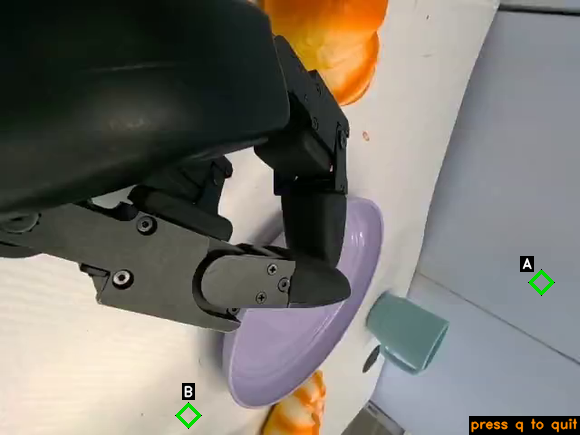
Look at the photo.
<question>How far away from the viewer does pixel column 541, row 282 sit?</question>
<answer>approximately 47.7 centimetres</answer>
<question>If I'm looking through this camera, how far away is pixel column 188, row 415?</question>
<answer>approximately 27.4 centimetres</answer>
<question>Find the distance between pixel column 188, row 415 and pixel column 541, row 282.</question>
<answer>approximately 46.7 centimetres</answer>
